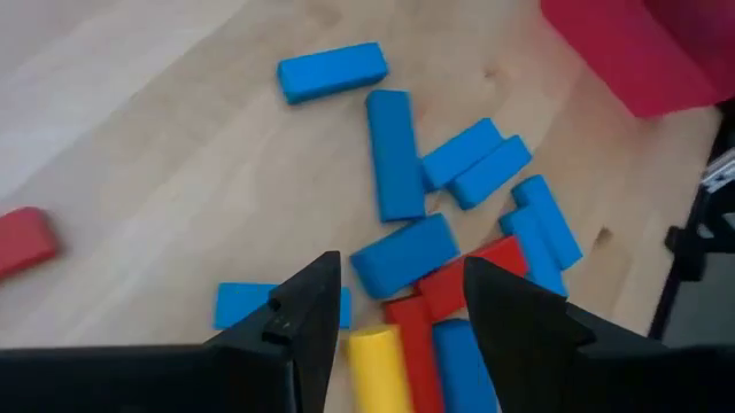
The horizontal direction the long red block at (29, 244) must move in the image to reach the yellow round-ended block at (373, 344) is right.
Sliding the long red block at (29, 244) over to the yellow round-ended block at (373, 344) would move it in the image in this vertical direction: down.
